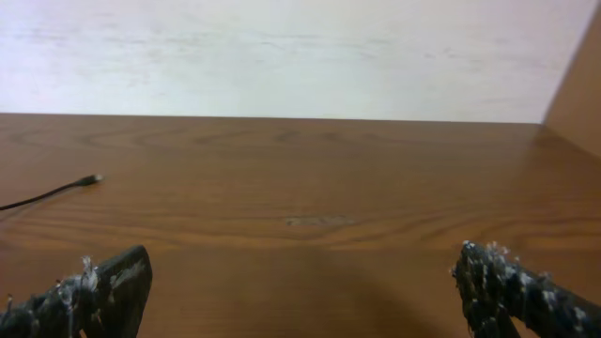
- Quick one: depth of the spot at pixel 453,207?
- Approx. 37.8 centimetres
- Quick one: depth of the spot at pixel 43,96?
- Approx. 57.7 centimetres
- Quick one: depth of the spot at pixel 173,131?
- Approx. 53.8 centimetres
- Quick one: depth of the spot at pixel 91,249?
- Approx. 31.1 centimetres
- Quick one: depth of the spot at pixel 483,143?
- Approx. 52.9 centimetres
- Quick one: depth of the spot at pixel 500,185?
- Approx. 42.2 centimetres
